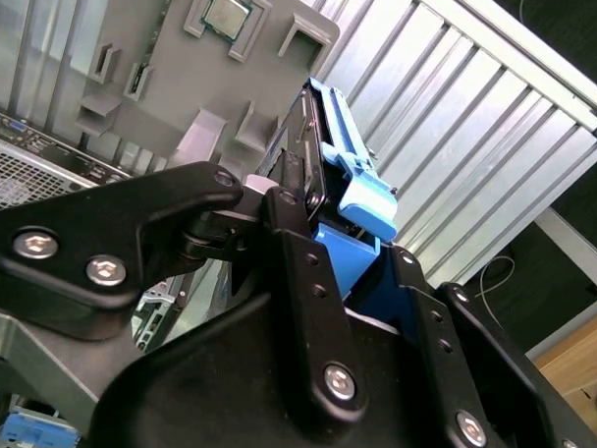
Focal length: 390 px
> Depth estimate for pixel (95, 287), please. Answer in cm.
6 cm
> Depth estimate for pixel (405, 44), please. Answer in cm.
39 cm
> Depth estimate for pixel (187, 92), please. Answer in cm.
41 cm
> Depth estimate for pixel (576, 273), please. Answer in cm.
164 cm
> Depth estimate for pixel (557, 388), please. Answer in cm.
87 cm
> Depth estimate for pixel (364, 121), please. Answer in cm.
43 cm
